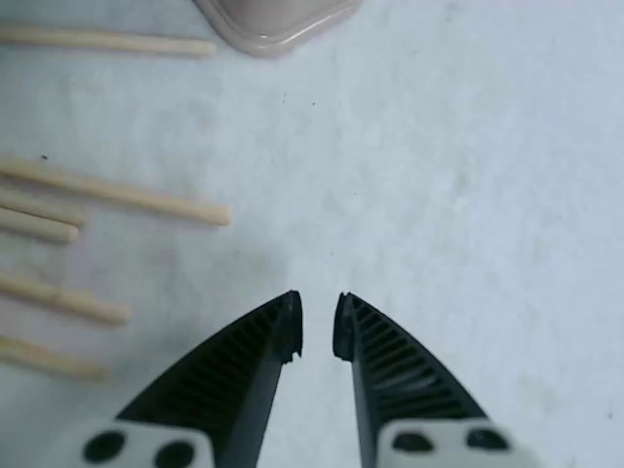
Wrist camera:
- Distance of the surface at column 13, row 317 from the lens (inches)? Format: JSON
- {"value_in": 6.3}
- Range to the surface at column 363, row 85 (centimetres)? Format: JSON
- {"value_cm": 20.9}
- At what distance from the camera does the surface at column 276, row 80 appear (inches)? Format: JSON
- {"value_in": 7.8}
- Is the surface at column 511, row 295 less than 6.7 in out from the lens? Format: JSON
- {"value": false}
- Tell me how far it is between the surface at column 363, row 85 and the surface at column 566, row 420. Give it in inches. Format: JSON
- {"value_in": 7.3}
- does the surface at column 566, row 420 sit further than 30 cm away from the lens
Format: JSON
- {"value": false}
